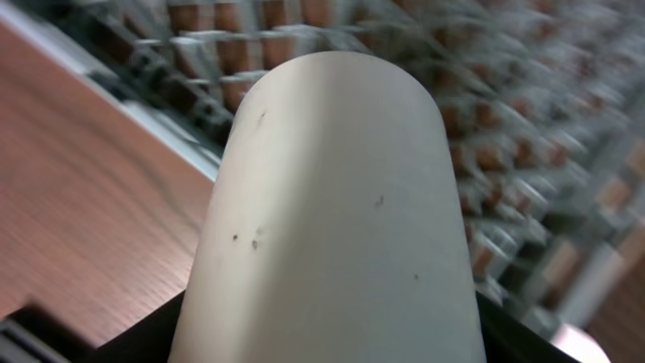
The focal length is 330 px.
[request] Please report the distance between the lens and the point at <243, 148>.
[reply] 0.079 meters
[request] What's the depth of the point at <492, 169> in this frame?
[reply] 0.313 meters
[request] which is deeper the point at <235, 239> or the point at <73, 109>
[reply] the point at <73, 109>
